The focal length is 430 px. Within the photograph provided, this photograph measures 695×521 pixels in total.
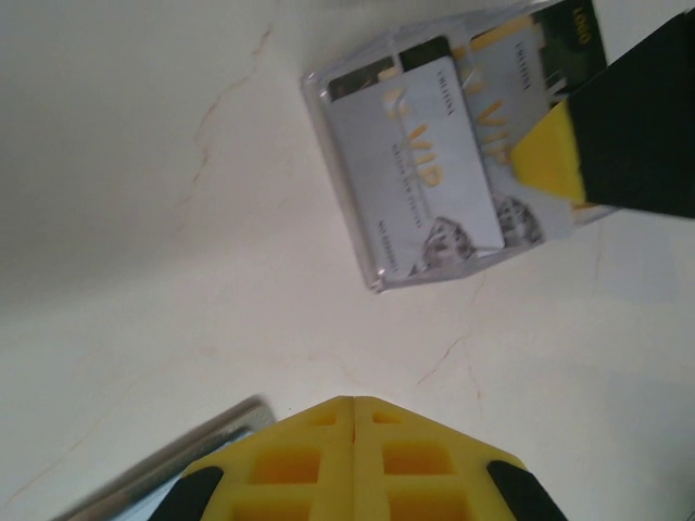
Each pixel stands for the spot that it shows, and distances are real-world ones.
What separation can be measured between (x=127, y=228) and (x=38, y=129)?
0.043 metres

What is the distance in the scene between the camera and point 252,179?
17.9cm

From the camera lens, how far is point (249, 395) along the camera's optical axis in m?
0.177

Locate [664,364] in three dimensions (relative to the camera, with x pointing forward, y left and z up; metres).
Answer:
(0.327, -0.244, -0.081)

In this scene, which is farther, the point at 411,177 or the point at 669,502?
the point at 669,502

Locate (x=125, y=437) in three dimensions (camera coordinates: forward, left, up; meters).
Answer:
(0.155, 0.081, -0.065)

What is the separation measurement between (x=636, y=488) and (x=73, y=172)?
0.396 metres

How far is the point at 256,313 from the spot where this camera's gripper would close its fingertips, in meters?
0.095

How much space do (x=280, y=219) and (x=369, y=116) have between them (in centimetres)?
5.7

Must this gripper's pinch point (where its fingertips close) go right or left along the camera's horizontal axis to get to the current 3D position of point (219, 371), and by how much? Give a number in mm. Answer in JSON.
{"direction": "left", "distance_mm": 53}

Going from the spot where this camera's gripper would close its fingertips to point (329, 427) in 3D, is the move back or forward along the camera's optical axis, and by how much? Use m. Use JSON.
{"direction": "back", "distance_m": 0.018}

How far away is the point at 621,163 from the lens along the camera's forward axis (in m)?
0.136

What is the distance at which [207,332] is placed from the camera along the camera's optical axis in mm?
170

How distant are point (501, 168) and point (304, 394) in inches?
4.95

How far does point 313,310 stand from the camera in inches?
7.52

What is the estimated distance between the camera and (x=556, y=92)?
0.548 feet

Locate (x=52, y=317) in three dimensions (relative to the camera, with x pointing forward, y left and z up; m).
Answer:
(0.145, 0.102, -0.020)

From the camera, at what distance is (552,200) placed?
16.6 centimetres

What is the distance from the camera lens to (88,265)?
0.494 ft

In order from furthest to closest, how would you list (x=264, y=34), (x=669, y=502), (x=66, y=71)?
(x=669, y=502) > (x=264, y=34) > (x=66, y=71)

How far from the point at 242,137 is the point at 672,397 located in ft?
1.220

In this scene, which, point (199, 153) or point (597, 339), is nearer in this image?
point (199, 153)

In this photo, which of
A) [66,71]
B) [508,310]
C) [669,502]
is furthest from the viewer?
[669,502]

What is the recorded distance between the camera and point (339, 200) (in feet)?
0.650

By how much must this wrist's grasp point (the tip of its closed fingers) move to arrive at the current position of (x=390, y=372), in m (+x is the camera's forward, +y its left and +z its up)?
(0.116, -0.019, -0.021)

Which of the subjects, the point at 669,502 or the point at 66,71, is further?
the point at 669,502

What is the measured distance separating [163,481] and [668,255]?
377 mm
